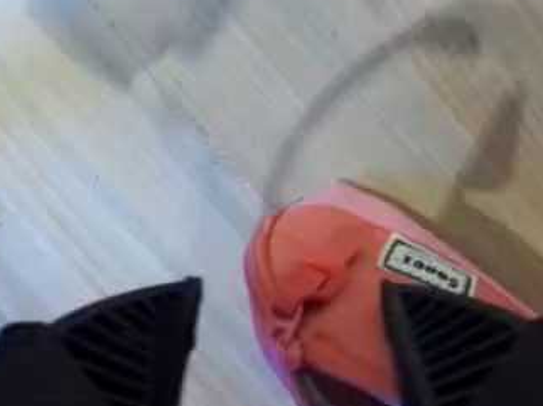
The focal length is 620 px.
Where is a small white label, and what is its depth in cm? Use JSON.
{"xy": [405, 258], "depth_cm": 23.6}
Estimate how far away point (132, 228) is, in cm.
32.0
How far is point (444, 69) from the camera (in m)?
0.247
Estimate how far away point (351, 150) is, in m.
0.269
